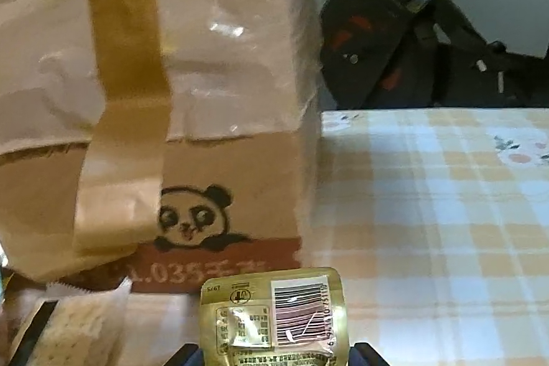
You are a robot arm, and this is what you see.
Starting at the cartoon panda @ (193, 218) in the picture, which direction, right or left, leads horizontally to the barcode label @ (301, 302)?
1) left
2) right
2)
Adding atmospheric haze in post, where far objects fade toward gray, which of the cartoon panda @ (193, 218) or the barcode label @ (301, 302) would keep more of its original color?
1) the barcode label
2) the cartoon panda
1)
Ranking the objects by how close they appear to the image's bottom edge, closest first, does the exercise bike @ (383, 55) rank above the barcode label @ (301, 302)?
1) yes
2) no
2)
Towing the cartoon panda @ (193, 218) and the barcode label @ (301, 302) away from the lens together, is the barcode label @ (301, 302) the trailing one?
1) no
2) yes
2)
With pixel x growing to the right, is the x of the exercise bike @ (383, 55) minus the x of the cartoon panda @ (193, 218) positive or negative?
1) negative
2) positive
2)
